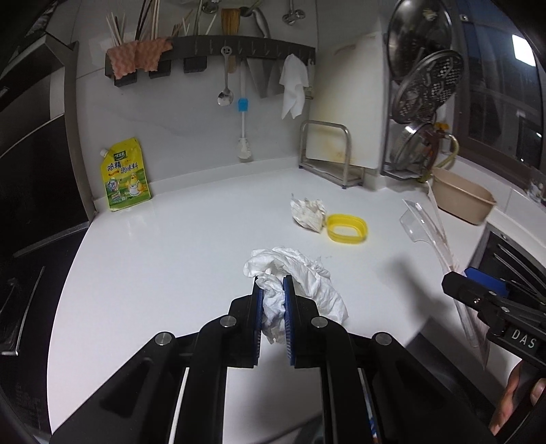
Input: Estimate the distance between the camera and the white countertop seen at <170, 259>.
Output: 29.3 cm
